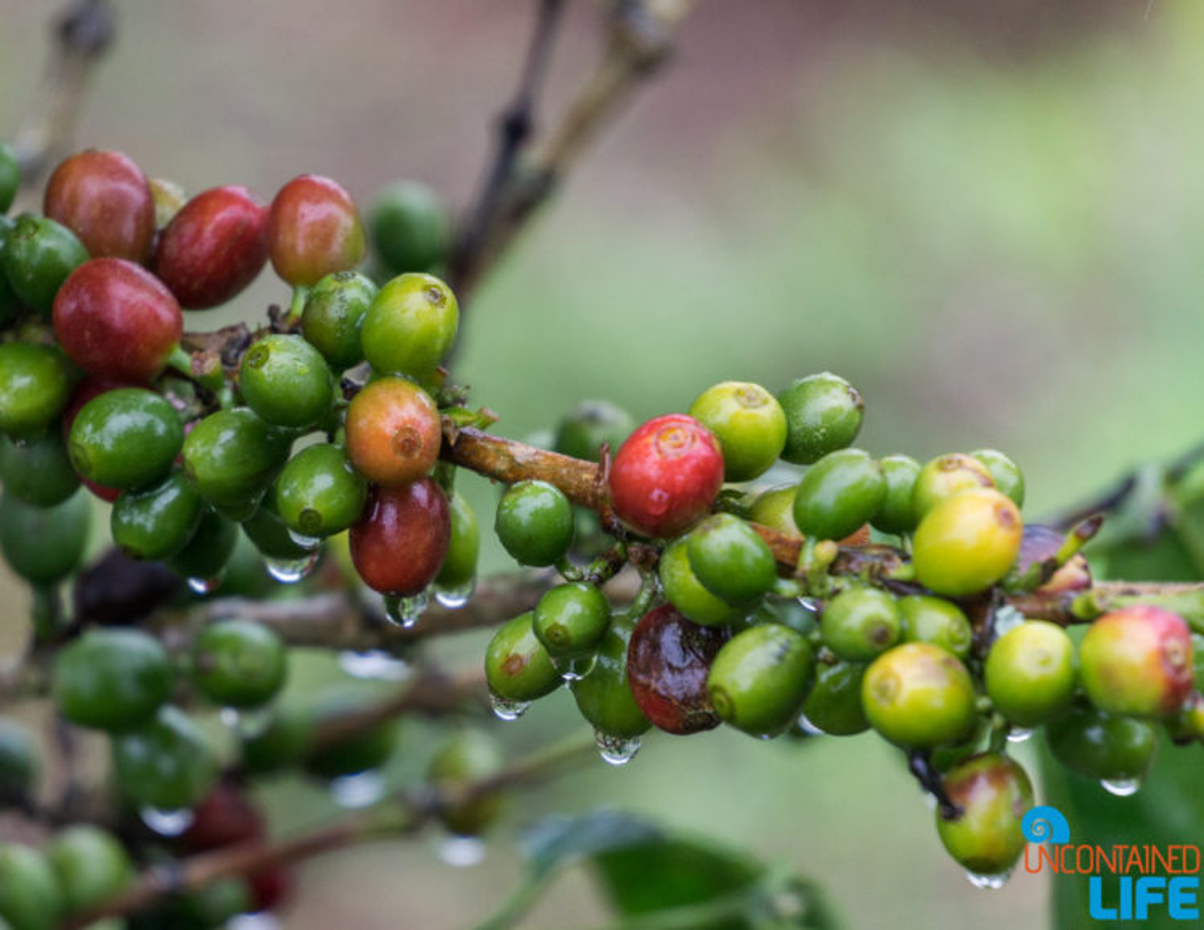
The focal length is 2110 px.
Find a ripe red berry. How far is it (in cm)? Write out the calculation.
Position in the image: (117, 320)
Edge pixels: (63, 285), (170, 352)
Apparent span = √((170 - 63)² + (352 - 285)²) = 126 px
Real span ≈ 1.4 cm
Distance from the camera = focal length · real span / apparent span = 2110 · 1.4 / 126 = 23.4 cm
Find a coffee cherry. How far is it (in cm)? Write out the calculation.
Position in the image: (673, 670)
Edge pixels: (663, 604), (683, 734)
Apparent span = √((683 - 663)² + (734 - 604)²) = 132 px
Real span ≈ 1.3 cm
Distance from the camera = focal length · real span / apparent span = 2110 · 1.3 / 132 = 20.8 cm
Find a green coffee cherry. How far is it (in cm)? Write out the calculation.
Position in the image: (111, 678)
Edge pixels: (52, 691), (170, 665)
Apparent span = √((170 - 52)² + (691 - 665)²) = 121 px
Real span ≈ 1.7 cm
Distance from the camera = focal length · real span / apparent span = 2110 · 1.7 / 121 = 29.6 cm
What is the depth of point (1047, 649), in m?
0.193
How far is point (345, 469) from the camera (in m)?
0.217
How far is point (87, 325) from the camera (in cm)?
22.3
